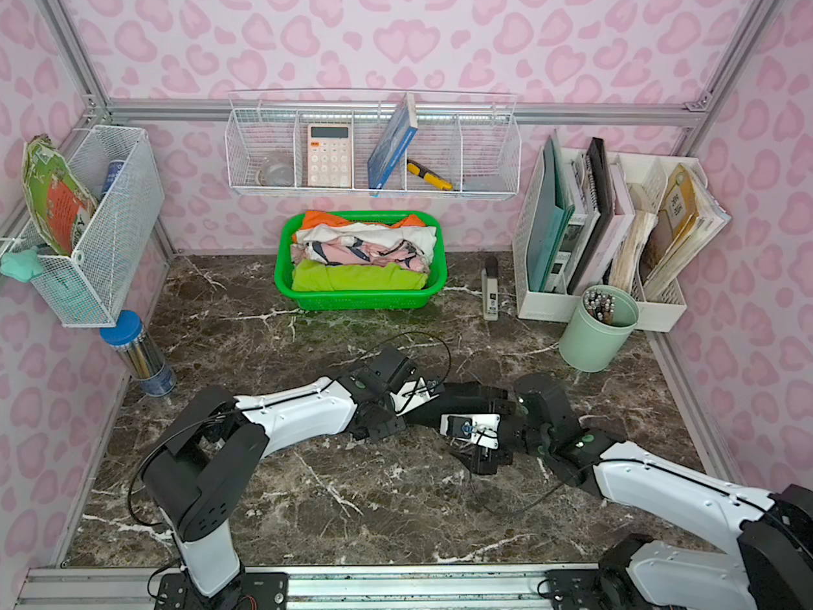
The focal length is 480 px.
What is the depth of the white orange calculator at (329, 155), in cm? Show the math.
Physical size ≈ 12.9 cm
Edges: (329, 122), (329, 188)
Size in pixels = 188 - 122 = 66 px
Distance = focal length * physical size / size in pixels = 480 * 12.9 / 66 = 93.8 cm
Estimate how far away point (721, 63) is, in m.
0.904
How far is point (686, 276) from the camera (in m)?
1.045
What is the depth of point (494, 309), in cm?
108.3
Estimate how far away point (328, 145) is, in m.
0.964
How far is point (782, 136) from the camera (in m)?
0.822
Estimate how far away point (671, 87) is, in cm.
95.5
